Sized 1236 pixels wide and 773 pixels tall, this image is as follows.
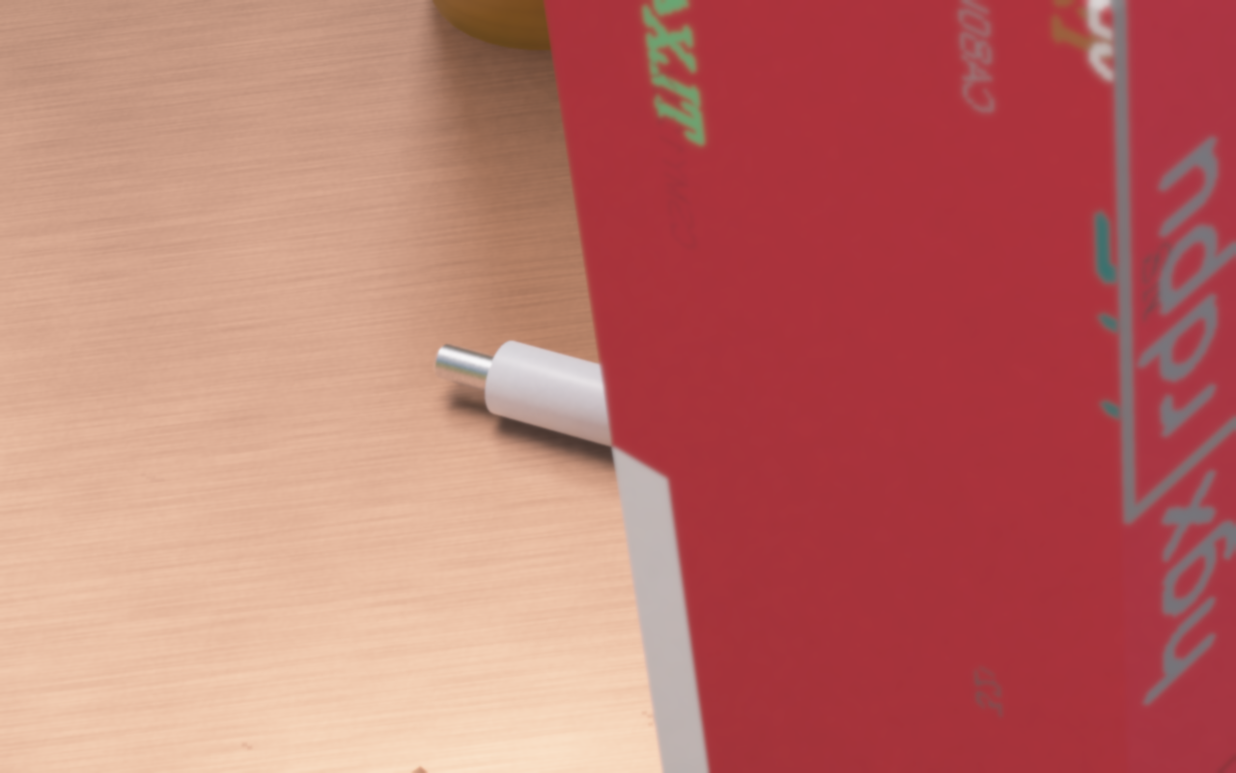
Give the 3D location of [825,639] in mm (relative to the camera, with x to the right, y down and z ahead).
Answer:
(21, 25, 366)

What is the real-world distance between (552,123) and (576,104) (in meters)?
0.261

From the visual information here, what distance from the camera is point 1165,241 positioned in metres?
0.302

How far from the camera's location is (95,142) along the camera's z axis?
0.612 metres

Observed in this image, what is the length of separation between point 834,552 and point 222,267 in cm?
24.7

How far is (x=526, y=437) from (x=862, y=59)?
9.77 inches

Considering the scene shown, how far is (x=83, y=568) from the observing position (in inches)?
21.24

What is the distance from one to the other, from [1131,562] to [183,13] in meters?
0.345

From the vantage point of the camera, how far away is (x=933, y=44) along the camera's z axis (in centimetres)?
29.8

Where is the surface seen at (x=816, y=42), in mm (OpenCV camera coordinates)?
(17, -29, 310)

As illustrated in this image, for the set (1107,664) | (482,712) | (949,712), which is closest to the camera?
(1107,664)

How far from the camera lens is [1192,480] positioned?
324 mm

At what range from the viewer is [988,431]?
32.4 cm

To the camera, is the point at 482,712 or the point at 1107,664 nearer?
the point at 1107,664

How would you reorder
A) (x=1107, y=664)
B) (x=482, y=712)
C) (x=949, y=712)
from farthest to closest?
1. (x=482, y=712)
2. (x=949, y=712)
3. (x=1107, y=664)

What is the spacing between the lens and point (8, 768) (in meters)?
0.512

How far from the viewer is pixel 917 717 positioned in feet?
1.187

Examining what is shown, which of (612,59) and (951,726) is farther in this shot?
(951,726)

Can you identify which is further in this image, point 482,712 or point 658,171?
point 482,712

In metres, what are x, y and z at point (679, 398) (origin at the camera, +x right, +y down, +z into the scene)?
(0.006, 0.001, 0.360)

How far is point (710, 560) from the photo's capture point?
37.4 cm

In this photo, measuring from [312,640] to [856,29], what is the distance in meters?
0.238

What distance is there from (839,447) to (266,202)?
10.48 inches
